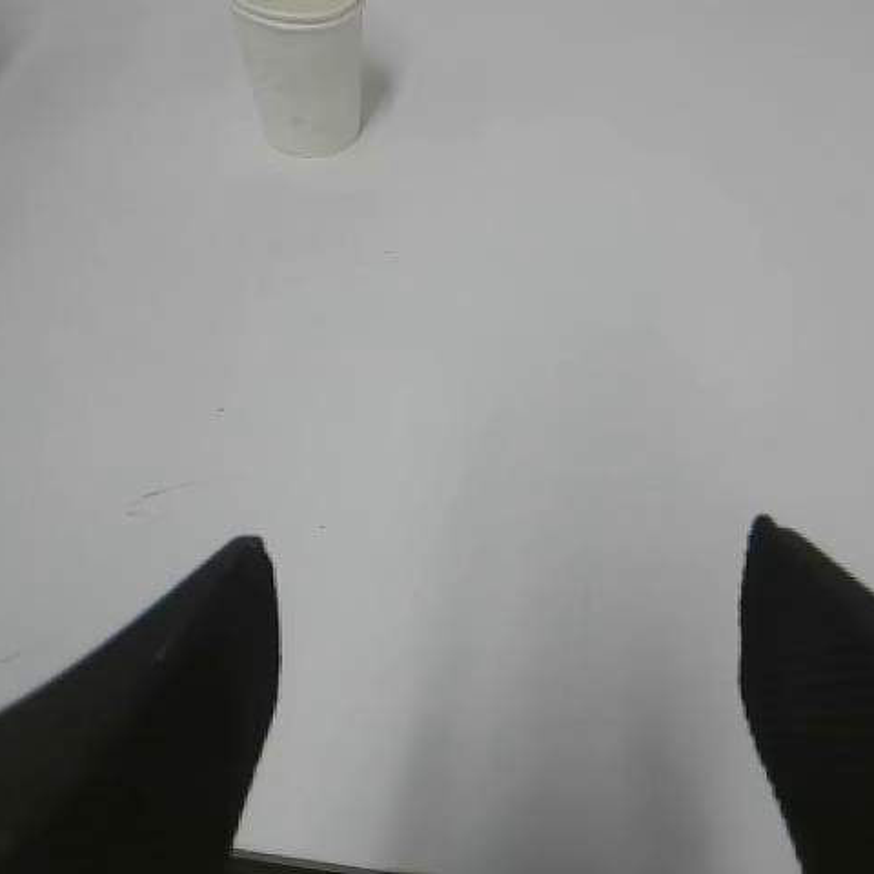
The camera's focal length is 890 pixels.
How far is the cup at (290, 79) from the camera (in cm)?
45.7
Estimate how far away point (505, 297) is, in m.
0.444
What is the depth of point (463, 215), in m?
0.476
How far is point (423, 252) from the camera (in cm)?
45.8
